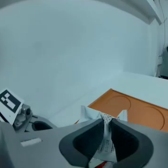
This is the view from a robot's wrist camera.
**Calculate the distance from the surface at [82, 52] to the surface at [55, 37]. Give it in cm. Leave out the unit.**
15.1

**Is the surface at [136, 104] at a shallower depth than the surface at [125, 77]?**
Yes

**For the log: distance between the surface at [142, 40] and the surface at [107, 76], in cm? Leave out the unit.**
82.2

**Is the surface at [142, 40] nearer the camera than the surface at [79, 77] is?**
No

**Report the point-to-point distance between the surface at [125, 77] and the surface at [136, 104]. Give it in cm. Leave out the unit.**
35.7

